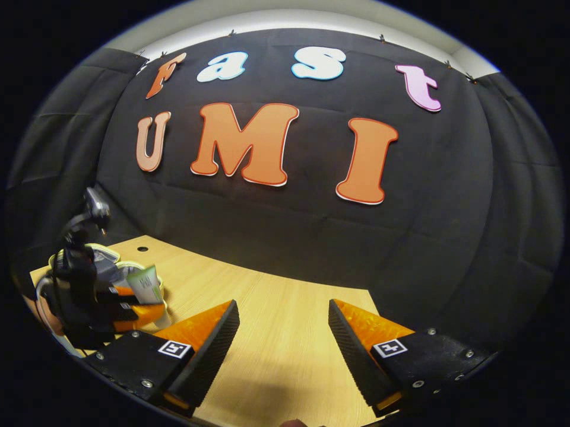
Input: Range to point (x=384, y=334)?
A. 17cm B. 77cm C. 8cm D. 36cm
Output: C
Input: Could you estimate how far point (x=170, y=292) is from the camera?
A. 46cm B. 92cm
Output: A
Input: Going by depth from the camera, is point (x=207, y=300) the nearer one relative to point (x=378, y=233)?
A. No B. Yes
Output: B
